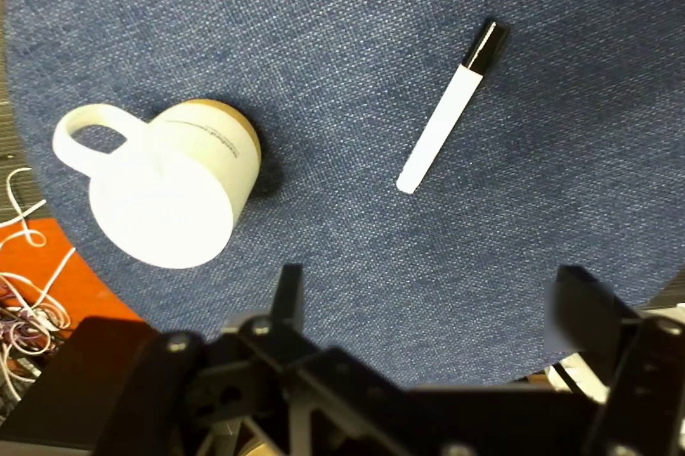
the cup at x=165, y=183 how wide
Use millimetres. About 105 millimetres
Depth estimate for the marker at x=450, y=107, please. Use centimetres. About 33.3 centimetres
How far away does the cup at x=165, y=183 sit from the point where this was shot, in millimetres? About 277 millimetres
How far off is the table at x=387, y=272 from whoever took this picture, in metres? About 0.442 metres
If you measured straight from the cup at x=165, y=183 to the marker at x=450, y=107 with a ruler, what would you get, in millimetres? About 200 millimetres
